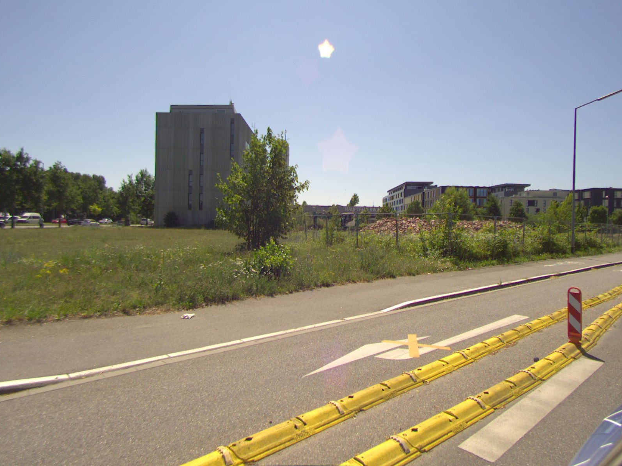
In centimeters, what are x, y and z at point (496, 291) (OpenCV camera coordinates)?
(456, 138, 959)

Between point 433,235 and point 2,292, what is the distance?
43.5ft

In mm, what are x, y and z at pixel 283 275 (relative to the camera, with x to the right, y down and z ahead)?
(-638, 941, 8821)

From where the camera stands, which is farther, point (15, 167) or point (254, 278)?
point (15, 167)

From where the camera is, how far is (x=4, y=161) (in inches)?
1954

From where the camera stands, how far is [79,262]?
10855mm

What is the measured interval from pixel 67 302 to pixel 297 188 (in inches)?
445

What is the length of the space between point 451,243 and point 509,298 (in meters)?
6.38

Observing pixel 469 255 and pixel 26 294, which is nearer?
pixel 26 294

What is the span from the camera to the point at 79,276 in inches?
331

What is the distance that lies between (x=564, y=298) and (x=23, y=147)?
62.4 metres

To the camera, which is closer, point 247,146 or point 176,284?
point 176,284

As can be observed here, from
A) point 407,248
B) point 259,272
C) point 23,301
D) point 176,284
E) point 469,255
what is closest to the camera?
point 23,301

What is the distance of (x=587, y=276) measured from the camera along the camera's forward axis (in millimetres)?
13132

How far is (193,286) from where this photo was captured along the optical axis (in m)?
7.35

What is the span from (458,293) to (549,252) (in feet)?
45.6

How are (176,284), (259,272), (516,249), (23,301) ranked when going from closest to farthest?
(23,301), (176,284), (259,272), (516,249)

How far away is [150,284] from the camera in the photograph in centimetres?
800

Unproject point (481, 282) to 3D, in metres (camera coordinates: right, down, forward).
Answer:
(4.58, 1.27, 10.48)

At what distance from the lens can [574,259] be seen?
19.0 meters

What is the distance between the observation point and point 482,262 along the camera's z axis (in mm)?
15044

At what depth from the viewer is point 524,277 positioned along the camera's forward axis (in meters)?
11.7

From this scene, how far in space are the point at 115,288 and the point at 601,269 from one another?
17550 mm
